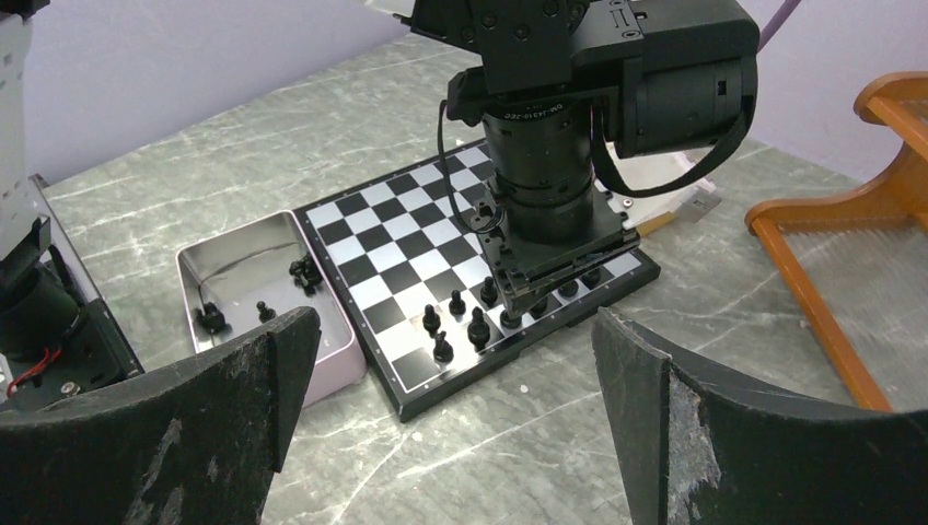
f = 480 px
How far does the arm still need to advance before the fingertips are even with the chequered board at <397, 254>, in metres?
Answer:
0.232 m
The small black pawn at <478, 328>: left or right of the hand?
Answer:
right
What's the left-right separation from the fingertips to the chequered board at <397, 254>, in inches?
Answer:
left by 2.8 in
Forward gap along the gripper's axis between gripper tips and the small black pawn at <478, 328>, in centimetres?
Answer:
13.6 cm
